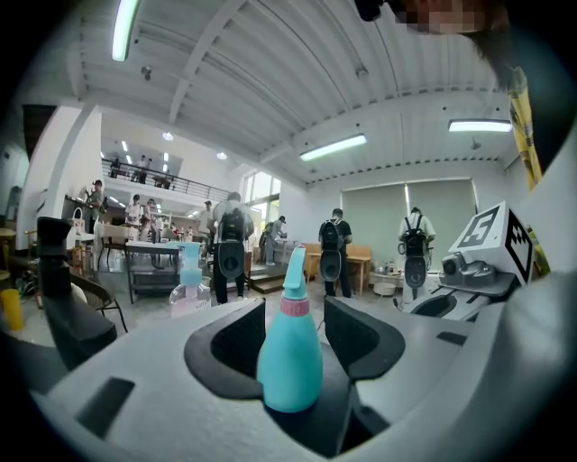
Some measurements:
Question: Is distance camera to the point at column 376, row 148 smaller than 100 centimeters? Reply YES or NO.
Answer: NO

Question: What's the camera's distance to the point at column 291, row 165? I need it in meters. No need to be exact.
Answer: 3.39 meters

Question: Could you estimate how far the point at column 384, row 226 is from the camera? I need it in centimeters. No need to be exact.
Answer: 306 centimeters

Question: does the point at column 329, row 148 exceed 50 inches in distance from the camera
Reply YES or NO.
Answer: YES

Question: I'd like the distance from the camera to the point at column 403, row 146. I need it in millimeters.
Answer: 2025 millimeters

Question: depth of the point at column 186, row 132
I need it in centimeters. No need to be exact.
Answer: 171 centimeters

